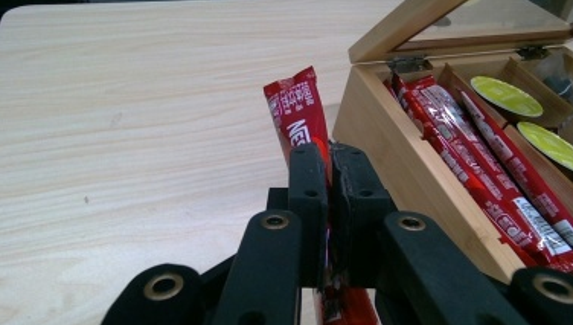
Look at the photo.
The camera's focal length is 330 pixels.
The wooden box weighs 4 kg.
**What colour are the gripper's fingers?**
Black

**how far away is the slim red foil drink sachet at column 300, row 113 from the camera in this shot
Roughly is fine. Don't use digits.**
Thirteen centimetres.

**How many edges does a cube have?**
A cube has 12 edges.

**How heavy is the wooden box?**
The wooden box weighs 4 kg.

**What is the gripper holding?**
A slim red sachet

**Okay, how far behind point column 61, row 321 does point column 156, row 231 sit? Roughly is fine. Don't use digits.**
Four centimetres.

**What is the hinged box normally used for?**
Storing small items

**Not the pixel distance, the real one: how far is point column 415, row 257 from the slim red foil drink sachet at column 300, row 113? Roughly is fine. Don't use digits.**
Eight centimetres.

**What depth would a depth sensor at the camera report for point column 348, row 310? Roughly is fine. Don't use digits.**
Eight centimetres.

